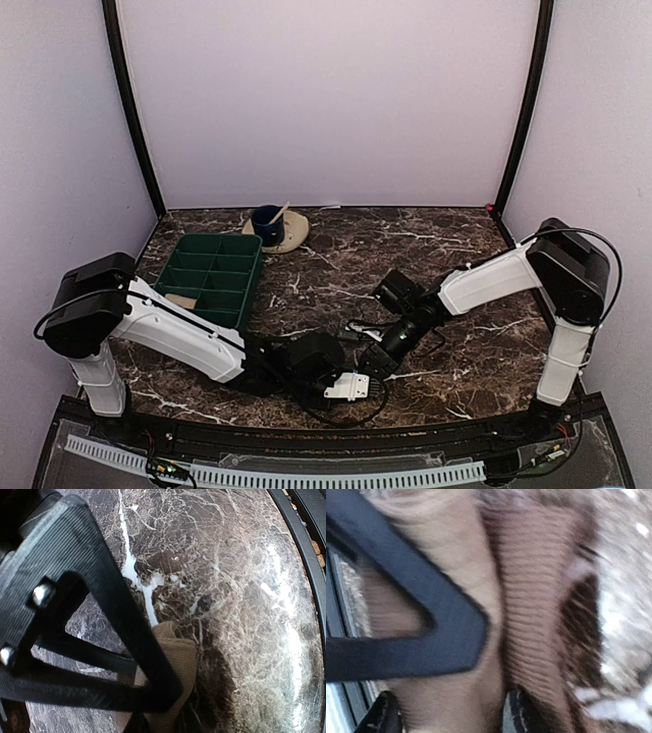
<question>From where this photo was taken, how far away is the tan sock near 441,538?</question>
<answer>6.9 centimeters.</answer>
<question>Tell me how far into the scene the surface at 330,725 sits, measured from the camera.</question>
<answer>21.5 centimeters.</answer>
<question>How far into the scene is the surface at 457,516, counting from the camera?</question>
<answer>7.0 centimeters.</answer>
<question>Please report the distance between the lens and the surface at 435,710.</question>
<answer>7.8 centimeters.</answer>
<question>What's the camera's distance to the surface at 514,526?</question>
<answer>8.1 centimeters.</answer>
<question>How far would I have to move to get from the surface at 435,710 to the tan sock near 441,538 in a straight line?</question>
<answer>4.4 centimeters.</answer>
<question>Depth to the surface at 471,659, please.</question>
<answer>7.5 centimeters.</answer>
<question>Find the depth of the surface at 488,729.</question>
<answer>8.9 centimeters.</answer>
